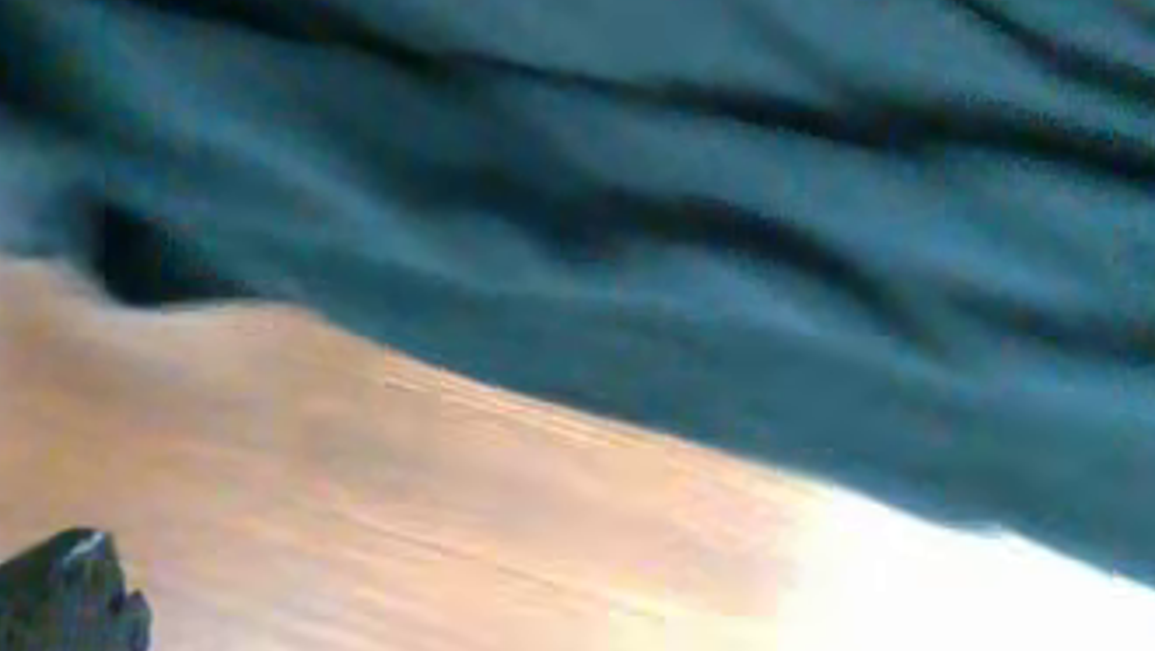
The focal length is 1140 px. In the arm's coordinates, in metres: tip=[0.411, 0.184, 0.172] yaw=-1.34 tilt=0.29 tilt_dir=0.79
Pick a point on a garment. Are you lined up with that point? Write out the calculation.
Garment: pixel (911, 12)
Where the gripper would land: (773, 199)
Offset right in the image ≈ 0.028 m
Offset up in the image ≈ 0.042 m
Image right, in the arm's axes = (cos(yaw), sin(yaw)) = (cos(-1.34), sin(-1.34)) = (0.229, -0.973)
Image up, in the arm's axes = (-sin(yaw), cos(yaw)) = (0.973, 0.229)
Move = offset right * image right + offset up * image up = 0.028 * (0.229, -0.973) + 0.042 * (0.973, 0.229) = (0.047, -0.018) m
New position = tip + move = (0.411, 0.184) + (0.047, -0.018) = (0.458, 0.166) m
Length of the move = sqrt(0.047^2 + (-0.018)^2) = 0.050 m
Lined up (within 0.02 m)? 0.050 >= 0.02, so no
